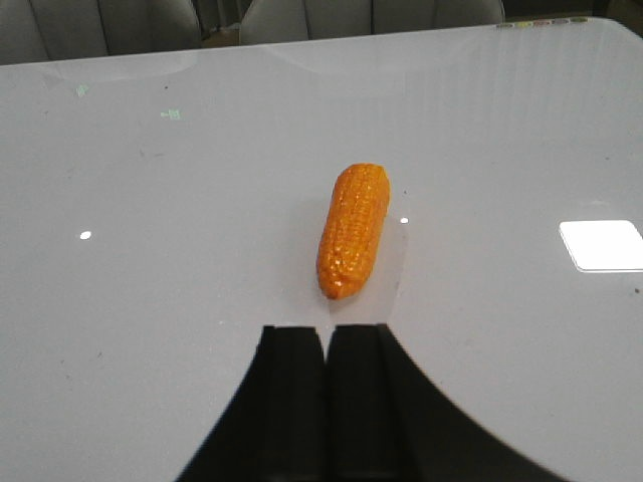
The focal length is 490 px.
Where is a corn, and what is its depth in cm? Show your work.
Position in the image: (347, 255)
Edges: (325, 225), (379, 237)
Apparent size = √((379 − 325)² + (237 − 225)²) = 55 px
Real size ≈ 3.9 cm
Depth = focal length × real size ÷ apparent size = 490 × 3.9 ÷ 55 = 34.7 cm
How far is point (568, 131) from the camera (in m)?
0.50
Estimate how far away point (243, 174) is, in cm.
49.5
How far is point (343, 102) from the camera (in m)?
0.62
